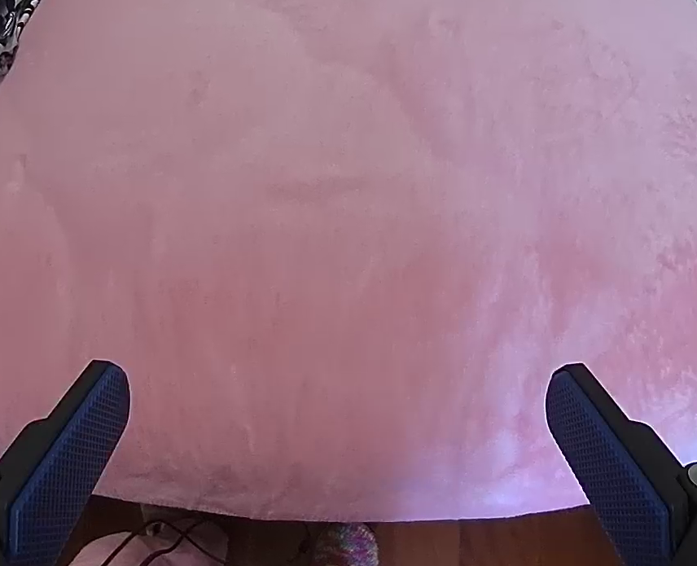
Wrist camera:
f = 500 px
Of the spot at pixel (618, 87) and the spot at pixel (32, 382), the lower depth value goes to the spot at pixel (32, 382).
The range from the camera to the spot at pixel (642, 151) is 490 mm.
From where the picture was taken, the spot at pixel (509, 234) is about 468 mm away.
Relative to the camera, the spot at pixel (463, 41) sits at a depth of 549 mm.
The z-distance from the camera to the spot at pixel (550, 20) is 560 mm.
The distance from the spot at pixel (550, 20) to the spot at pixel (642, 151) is 221 mm.
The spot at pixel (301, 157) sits 502 mm from the camera.
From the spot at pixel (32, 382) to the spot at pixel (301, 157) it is 367 mm.
